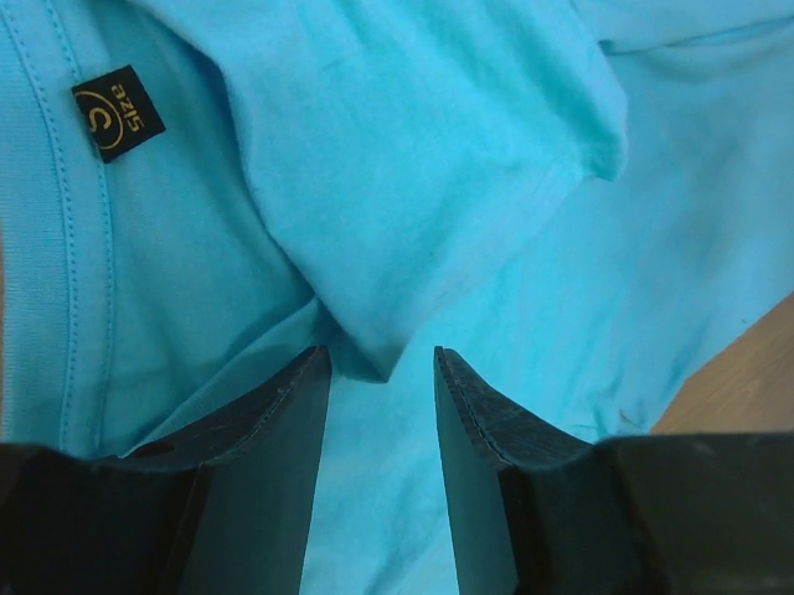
- How wide do my fingers need to spread to hold the small dark neck label?
- Approximately 1.5 cm.
- Depth reading at the small dark neck label?
- Approximately 11.1 cm.
